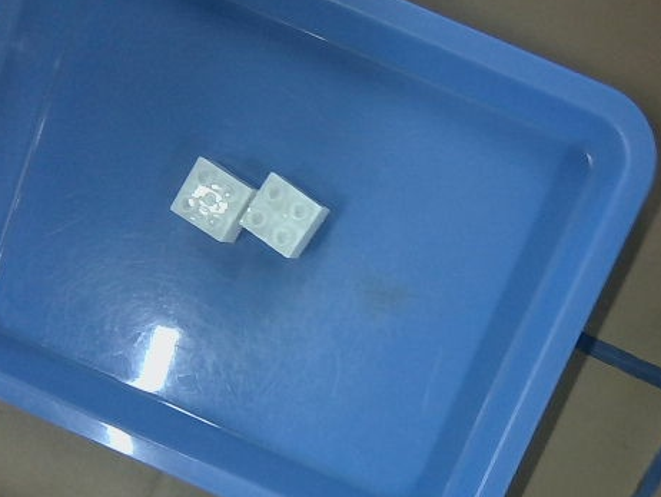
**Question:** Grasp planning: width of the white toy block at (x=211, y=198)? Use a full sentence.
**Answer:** The white toy block at (x=211, y=198) is approximately 1.3 in in width.

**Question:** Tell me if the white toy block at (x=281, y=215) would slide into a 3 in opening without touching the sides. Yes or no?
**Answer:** yes

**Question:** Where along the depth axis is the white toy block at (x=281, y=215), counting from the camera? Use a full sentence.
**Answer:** The white toy block at (x=281, y=215) is at a depth of 13.5 in.

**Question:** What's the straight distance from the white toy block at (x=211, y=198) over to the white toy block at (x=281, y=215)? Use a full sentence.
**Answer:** In the real scene, the white toy block at (x=211, y=198) and the white toy block at (x=281, y=215) are separated by 1.5 in, point to point.

